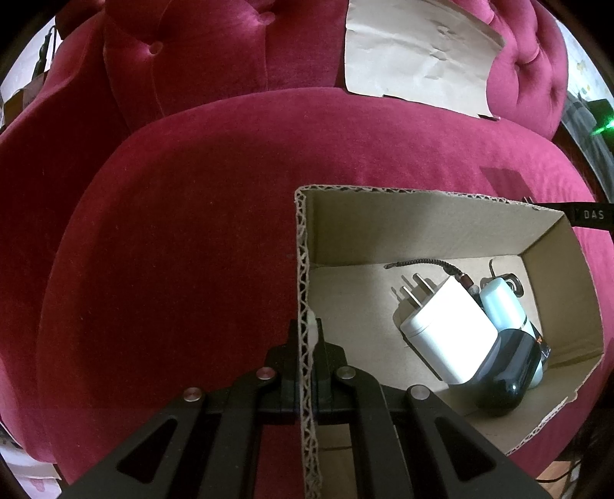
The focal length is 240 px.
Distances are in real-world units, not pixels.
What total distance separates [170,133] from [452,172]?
0.341 meters

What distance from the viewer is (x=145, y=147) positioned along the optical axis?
0.234 meters

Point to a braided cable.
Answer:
[423,261]

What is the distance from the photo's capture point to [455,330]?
0.103 metres

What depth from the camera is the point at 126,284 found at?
0.478 feet

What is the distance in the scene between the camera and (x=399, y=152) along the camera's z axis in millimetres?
201

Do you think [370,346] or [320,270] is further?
[320,270]

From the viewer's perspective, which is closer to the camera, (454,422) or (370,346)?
(454,422)

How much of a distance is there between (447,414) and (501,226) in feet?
0.402

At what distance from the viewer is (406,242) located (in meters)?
0.125

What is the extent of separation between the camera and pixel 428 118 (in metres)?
0.238

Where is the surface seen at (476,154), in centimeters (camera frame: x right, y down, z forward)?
(21.4, -13.6, 20.8)

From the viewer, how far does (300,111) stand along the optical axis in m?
0.240

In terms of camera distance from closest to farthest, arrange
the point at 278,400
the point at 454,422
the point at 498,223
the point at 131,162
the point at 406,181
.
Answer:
the point at 454,422, the point at 278,400, the point at 498,223, the point at 406,181, the point at 131,162

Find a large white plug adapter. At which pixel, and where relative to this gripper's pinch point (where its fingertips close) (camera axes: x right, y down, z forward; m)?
(446, 330), offset (0.076, 0.000, -0.028)

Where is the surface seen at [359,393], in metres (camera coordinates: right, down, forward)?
(0.019, 0.042, 0.067)

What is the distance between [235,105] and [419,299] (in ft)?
1.046

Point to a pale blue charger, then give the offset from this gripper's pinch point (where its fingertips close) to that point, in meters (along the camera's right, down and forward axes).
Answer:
(500,303), offset (0.117, -0.012, -0.029)

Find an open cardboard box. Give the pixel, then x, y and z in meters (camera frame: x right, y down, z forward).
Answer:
[302,245], at (0.000, -0.006, 0.078)

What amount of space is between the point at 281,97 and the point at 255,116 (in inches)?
2.41

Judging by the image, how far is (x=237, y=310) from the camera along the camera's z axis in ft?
0.448
